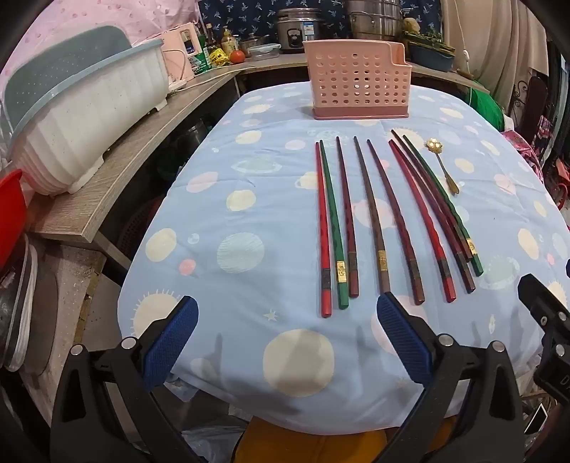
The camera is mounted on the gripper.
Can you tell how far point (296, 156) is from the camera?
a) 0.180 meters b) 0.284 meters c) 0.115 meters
b
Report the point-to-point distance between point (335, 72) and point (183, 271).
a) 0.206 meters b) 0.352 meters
b
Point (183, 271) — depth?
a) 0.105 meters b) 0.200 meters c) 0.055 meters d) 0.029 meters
b
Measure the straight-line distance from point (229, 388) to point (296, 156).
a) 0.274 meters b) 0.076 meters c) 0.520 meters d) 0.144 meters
a
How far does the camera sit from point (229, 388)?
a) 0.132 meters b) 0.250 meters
a
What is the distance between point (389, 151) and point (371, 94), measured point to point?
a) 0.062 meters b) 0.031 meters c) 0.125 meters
c
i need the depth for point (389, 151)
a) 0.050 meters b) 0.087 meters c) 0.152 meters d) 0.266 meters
d
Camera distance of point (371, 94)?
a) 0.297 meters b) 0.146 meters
a
